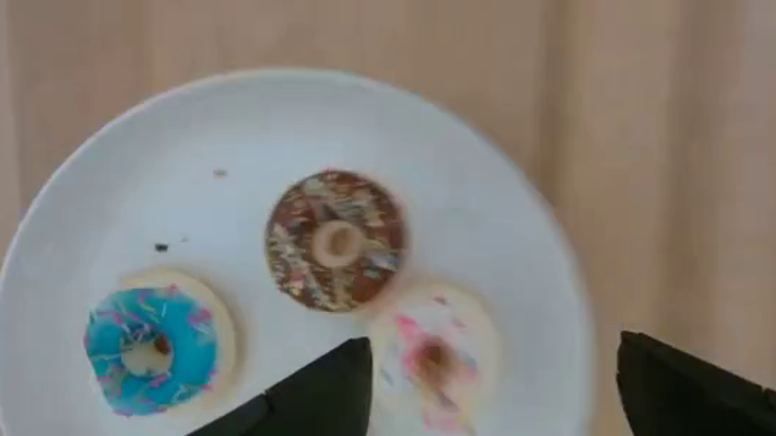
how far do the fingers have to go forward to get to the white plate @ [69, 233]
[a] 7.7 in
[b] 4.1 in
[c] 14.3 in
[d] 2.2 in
[d]
